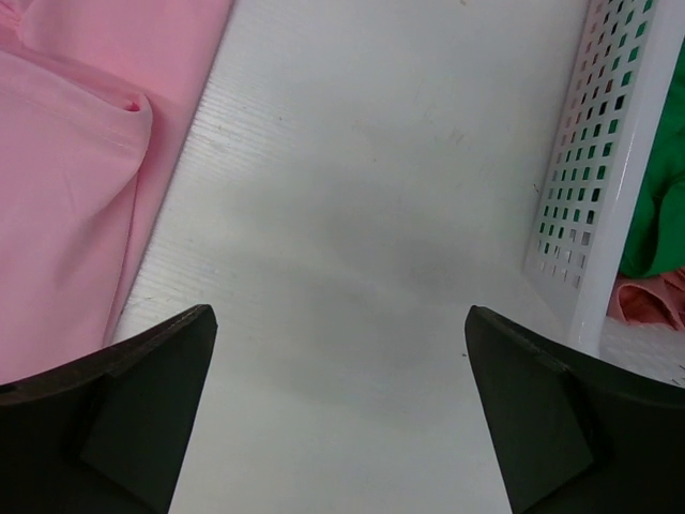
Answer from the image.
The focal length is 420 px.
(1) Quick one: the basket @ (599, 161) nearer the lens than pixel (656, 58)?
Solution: no
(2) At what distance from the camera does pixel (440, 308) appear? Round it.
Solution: 27 centimetres
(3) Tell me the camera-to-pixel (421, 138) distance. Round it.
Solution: 25 centimetres
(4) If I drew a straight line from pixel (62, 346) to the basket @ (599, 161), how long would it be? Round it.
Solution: 29 centimetres
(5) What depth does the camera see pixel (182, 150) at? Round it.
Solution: 23 centimetres
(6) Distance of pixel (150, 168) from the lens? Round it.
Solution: 22 centimetres
